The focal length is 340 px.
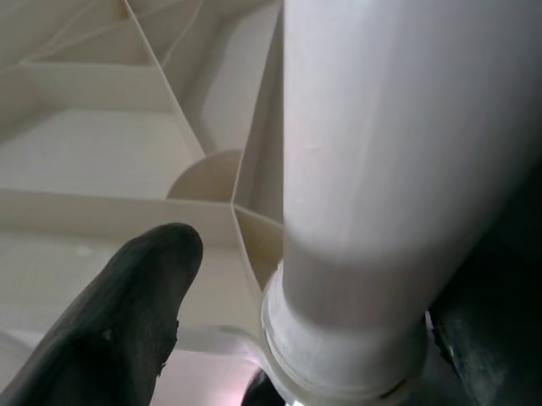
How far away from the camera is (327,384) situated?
8.1 cm

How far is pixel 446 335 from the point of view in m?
0.07

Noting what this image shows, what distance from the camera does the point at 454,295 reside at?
2.56 inches

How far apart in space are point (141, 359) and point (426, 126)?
6.3cm

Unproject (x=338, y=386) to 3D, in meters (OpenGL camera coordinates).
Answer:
(0.016, -0.044, -0.080)

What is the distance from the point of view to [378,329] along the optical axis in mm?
69

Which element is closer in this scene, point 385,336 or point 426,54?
point 426,54

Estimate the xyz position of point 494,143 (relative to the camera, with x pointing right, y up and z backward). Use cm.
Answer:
(3.2, 0.8, -4.9)

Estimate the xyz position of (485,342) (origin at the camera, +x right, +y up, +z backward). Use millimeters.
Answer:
(39, -26, -62)

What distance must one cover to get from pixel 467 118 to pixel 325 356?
0.191 feet

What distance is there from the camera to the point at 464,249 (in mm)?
61

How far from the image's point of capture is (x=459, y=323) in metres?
0.07

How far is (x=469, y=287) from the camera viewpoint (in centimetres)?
6.3

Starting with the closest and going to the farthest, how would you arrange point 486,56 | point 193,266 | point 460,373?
point 486,56 < point 460,373 < point 193,266

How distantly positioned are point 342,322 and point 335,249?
20mm

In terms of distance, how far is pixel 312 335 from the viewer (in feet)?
0.25

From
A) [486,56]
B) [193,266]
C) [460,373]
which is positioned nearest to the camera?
[486,56]

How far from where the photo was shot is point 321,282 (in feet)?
0.21

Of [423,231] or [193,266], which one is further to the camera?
[193,266]

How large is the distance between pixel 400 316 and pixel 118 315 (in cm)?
5.3

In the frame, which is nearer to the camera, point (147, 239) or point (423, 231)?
point (423, 231)
